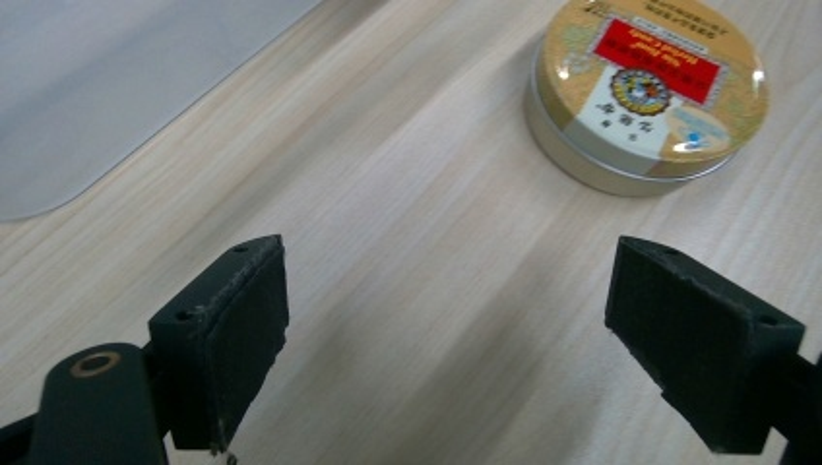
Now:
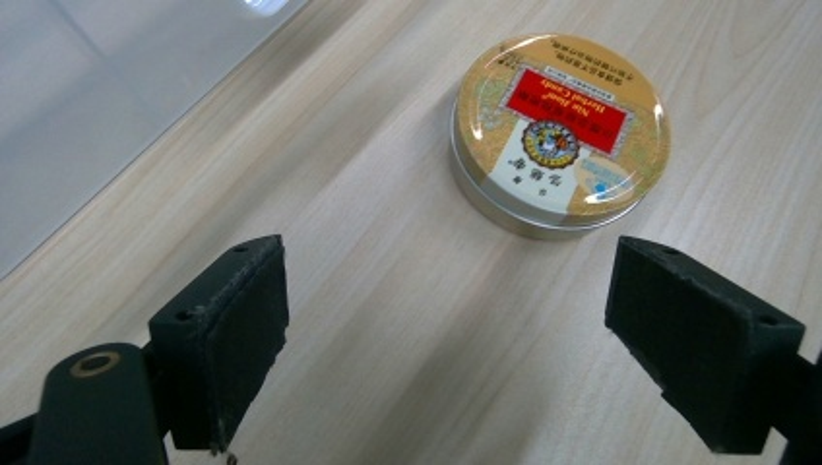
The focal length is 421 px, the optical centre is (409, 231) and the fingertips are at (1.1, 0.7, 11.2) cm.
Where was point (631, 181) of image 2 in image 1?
[726, 132]
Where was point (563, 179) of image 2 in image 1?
[653, 126]
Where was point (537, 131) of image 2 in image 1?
[626, 78]
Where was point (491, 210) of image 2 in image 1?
[571, 159]
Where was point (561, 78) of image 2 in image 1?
[650, 29]
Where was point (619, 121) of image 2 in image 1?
[712, 73]
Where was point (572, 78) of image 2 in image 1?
[662, 29]
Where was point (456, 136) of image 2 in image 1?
[539, 81]
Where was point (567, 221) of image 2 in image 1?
[655, 171]
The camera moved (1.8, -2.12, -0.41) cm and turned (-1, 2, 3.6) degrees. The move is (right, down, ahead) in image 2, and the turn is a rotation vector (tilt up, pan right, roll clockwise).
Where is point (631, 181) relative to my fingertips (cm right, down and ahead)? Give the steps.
Match in image 1: (726, 132)
Lens distortion: small
Without the rotation = (726, 132) rotated by (1, -2, -3.6) degrees = (698, 108)
Disparity in y = 108 - 181 = -73 px
Pixels from centre = 108 - 231 = -123 px
Depth = (focal length * move down - pixels from centre * move ahead) / disparity = (421 * (-2.12) - (-123) * (-0.41)) / (-73) = (-892.52 - 50.43) / (-73) = -942.95 / (-73) = 12.9 cm
Right of the camera = (x - centre x) * depth / focal length = (631 - 409) * 12.9 / 421 = 6.8 cm
Down from the camera = (y - centre y) * depth / focal length = (181 - 231) * 12.9 / 421 = -1.5 cm
From the fingertips = (right, down, depth) - fingertips = (6.8, -1.5, 12.9) - (1.1, 0.7, 11.2) = (5.7, -2.2, 1.7) cm
Between the fingers? no
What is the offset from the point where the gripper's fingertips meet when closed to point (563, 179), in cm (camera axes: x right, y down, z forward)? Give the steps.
Match in image 1: (653, 126)
Lens distortion: small
Without the rotation = (653, 126) rotated by (1, -2, -3.6) degrees = (628, 106)
Disparity in y = 106 - 179 = -73 px
Pixels from centre = 106 - 231 = -125 px
Depth = (focal length * move down - pixels from centre * move ahead) / disparity = (421 * (-2.12) - (-125) * (-0.41)) / (-73) = (-892.52 - 51.25) / (-73) = -943.77 / (-73) = 12.9 cm
Right of the camera = (x - centre x) * depth / focal length = (563 - 409) * 12.9 / 421 = 4.7 cm
Down from the camera = (y - centre y) * depth / focal length = (179 - 231) * 12.9 / 421 = -1.6 cm
From the fingertips = (right, down, depth) - fingertips = (4.7, -1.6, 12.9) - (1.1, 0.7, 11.2) = (3.6, -2.3, 1.7) cm
Between the fingers? no
